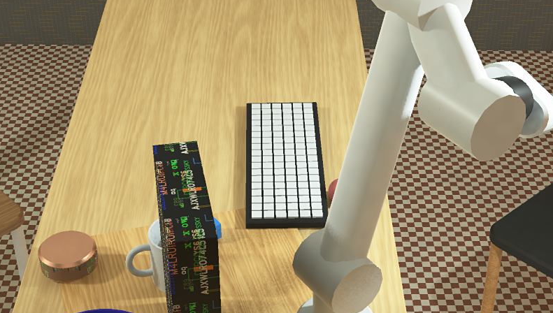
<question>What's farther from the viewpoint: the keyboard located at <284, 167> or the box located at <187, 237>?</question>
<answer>Probably the keyboard.</answer>
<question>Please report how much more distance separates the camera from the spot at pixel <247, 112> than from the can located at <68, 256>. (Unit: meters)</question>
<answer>Approximately 0.36 meters.</answer>
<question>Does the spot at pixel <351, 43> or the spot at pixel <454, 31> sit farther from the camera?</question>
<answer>Looks like the spot at pixel <351, 43>.</answer>
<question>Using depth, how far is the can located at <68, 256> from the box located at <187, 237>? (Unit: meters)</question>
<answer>Roughly 0.40 meters.</answer>
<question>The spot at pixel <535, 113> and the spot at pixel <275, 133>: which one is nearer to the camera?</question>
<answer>The closer one is the spot at pixel <535, 113>.</answer>
